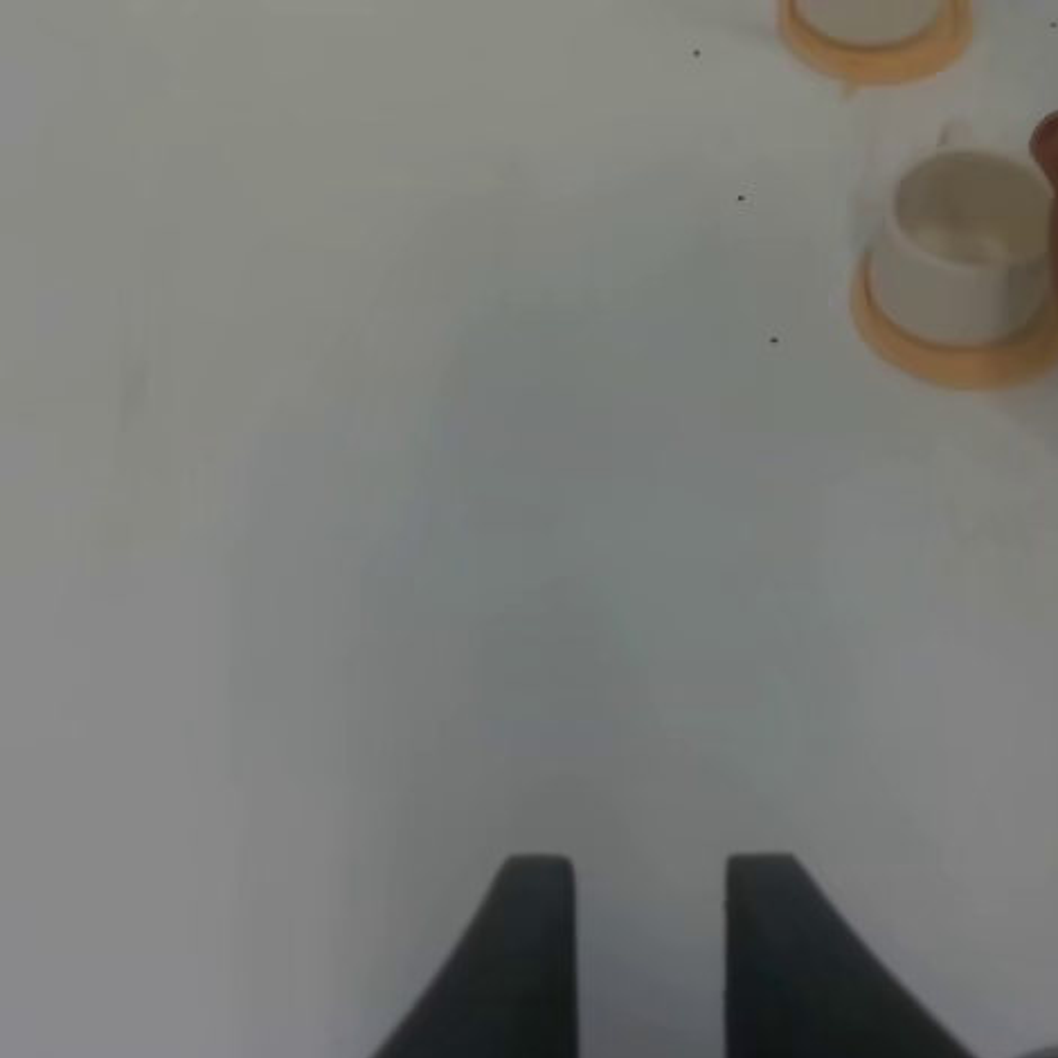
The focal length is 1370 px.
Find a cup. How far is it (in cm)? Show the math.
Pixel: (960, 248)
Endpoints: (933, 342), (1006, 153)
Size in pixels = √((1006 − 933)² + (342 − 153)²) = 203 px
Real size ≈ 6.1 cm
Distance from the camera = focal length × real size ÷ size in pixels = 1370 × 6.1 ÷ 203 = 41.2 cm
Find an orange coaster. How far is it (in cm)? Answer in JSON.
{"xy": [1014, 361], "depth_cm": 43.5}
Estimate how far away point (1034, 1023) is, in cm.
34.5
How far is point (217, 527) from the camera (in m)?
0.437
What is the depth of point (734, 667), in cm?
39.9
